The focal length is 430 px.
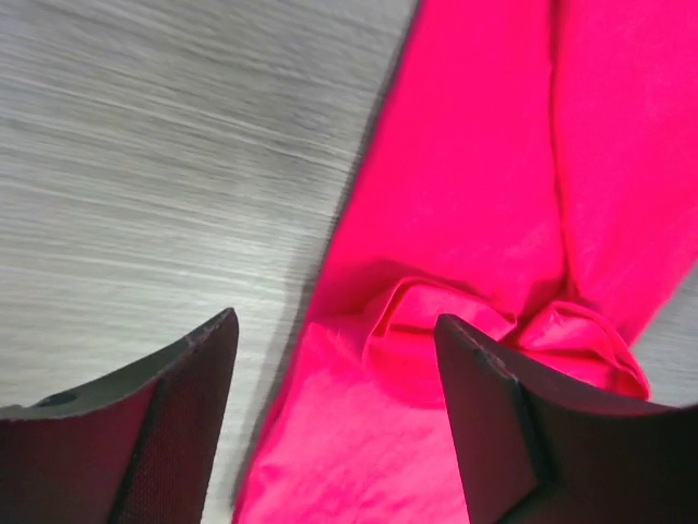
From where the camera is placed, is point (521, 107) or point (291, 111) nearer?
point (291, 111)

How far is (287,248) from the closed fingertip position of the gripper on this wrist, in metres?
0.071

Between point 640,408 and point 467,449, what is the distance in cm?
5.9

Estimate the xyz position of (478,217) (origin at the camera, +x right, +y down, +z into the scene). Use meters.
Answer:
(0.067, -0.024, 0.224)

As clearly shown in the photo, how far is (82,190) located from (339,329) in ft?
0.426

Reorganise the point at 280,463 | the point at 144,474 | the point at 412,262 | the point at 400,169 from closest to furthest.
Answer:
the point at 144,474
the point at 400,169
the point at 412,262
the point at 280,463

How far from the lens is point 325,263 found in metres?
0.215

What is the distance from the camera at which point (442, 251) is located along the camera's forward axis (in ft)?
0.743

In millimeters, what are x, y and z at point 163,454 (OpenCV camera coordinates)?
(-37, 37, 84)

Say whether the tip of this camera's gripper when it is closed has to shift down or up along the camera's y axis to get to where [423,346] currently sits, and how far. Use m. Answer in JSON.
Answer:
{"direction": "down", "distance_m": 0.027}

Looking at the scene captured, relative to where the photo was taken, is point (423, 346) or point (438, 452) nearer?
point (423, 346)

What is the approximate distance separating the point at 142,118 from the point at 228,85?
0.121 feet

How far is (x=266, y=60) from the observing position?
0.172 meters

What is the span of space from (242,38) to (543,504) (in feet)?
0.582

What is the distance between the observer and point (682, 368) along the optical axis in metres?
0.342

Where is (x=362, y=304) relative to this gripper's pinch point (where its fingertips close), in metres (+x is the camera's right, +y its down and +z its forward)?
(0.010, 0.003, 0.079)

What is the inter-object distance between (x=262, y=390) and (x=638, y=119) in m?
0.249

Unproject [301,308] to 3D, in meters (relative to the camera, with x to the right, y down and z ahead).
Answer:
(-0.026, 0.023, 0.227)

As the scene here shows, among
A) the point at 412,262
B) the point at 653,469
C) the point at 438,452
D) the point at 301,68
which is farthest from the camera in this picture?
the point at 438,452

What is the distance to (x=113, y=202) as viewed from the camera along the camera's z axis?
18.1cm

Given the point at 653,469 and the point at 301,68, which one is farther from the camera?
the point at 301,68

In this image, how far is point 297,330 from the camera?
0.762 ft

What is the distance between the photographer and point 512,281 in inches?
9.63

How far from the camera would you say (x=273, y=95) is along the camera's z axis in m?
0.178

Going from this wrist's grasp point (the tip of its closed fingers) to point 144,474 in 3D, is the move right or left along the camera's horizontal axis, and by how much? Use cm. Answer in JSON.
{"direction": "left", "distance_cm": 3.3}

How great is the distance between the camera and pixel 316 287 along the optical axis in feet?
0.718
